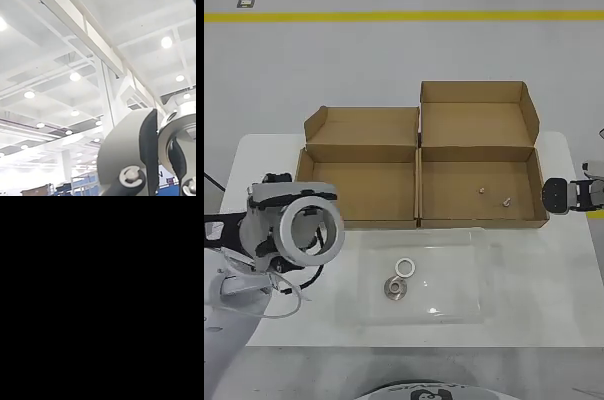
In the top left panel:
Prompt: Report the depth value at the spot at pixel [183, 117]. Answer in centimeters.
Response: about 10.1 cm

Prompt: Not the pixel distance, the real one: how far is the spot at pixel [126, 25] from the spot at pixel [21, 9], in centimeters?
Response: about 181.9 cm

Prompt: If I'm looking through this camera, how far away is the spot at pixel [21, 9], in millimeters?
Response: about 4217 mm

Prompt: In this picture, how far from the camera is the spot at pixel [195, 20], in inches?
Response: about 175.2 in

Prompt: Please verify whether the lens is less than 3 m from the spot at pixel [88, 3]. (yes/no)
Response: no

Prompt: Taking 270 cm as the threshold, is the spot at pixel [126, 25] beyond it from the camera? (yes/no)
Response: yes

